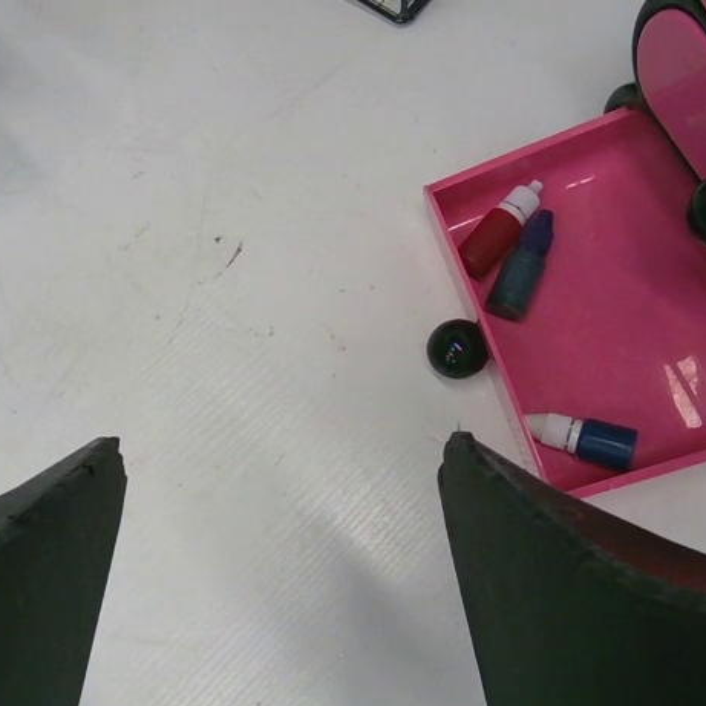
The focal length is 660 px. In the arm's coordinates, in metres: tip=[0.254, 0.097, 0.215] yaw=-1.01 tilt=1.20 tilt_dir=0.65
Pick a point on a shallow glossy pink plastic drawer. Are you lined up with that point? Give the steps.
Shallow glossy pink plastic drawer: at (657, 348)
Where the gripper would land if lowered vertically: (372, 525)
Error right in the image ≈ 0.144 m
Error up in the image ≈ 0.081 m
Image right, in the arm's axes = (cos(yaw), sin(yaw)) = (cos(-1.01), sin(-1.01)) = (0.532, -0.847)
Image up, in the arm's axes = (-sin(yaw), cos(yaw)) = (0.847, 0.532)
Move = error right × image right + error up × image up = 0.144 × (0.532, -0.847) + 0.081 × (0.847, 0.532) = (0.145, -0.079) m
New position = tip + move = (0.254, 0.097) + (0.145, -0.079) = (0.399, 0.018) m
Length of the move = √(0.145² + (-0.079)²) = 0.165 m
Lined up (within 0.02 m)? 0.165 ≥ 0.02, so no
